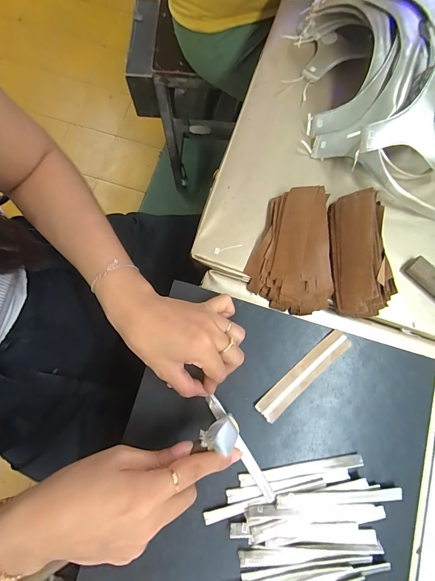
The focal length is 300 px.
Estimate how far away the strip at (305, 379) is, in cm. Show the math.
Opposite edges: (262, 415), (344, 334)
Physical size ≈ 12.3 cm
Size in pixels = √((344 − 262)² + (415 − 334)²) = 115 px
Distance from the camera = focal length × physical size ÷ size in pixels = 300 × 12.3 ÷ 115 = 32.1 cm
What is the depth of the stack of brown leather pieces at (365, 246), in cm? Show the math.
Opposite edges: (348, 194), (369, 318)
Physical size ≈ 14.1 cm
Size in pixels = √((369 − 348)² + (318 − 194)²) = 126 px
Distance from the camera = focal length × physical size ÷ size in pixels = 300 × 14.1 ÷ 126 = 33.6 cm
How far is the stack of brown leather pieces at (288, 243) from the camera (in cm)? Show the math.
Opposite edges: (294, 188), (294, 315)
Physical size ≈ 14.6 cm
Size in pixels = 315 − 188 = 127 px
Distance from the camera = focal length × physical size ÷ size in pixels = 300 × 14.6 ÷ 127 = 34.5 cm
